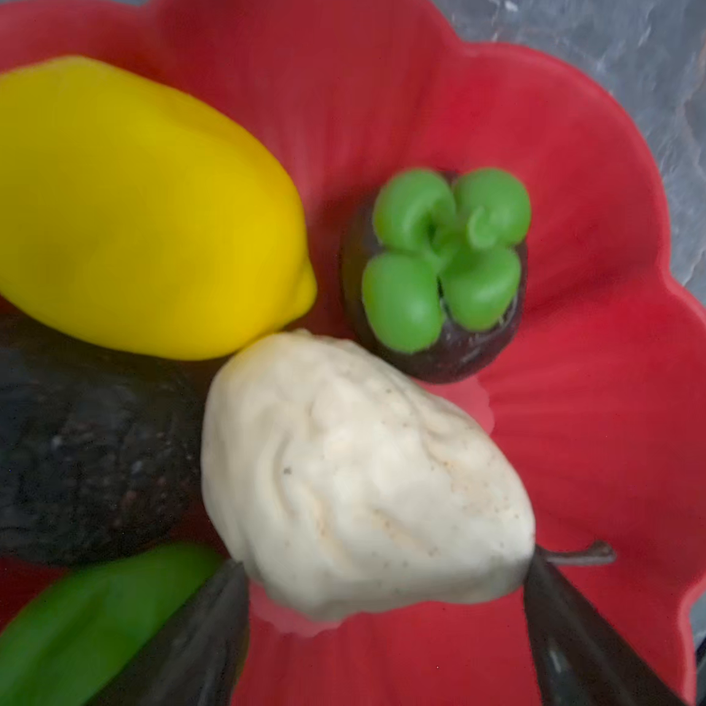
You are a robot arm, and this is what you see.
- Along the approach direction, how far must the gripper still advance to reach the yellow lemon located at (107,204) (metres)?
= 0.026
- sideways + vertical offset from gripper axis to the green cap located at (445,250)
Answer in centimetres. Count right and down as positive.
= [+1.4, -6.1]
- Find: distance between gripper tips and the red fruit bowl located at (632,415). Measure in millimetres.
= 94
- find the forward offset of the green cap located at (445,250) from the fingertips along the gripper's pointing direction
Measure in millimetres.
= 39
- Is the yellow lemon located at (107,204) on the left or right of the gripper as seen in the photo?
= left
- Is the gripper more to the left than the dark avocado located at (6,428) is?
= No.
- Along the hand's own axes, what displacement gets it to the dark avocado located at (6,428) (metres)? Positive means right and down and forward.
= [-0.082, -0.033, +0.009]
